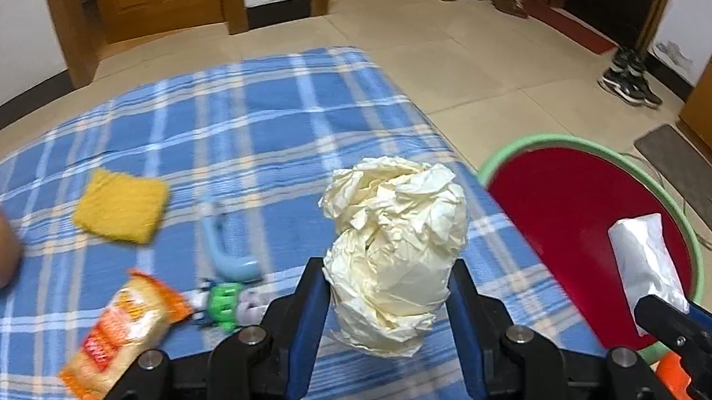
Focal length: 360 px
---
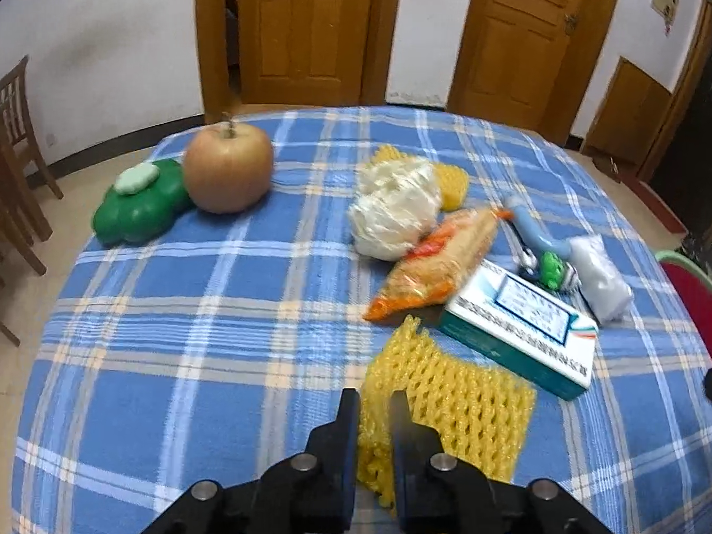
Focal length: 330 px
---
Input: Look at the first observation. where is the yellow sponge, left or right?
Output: left
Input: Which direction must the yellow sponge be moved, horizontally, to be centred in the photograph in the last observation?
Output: left
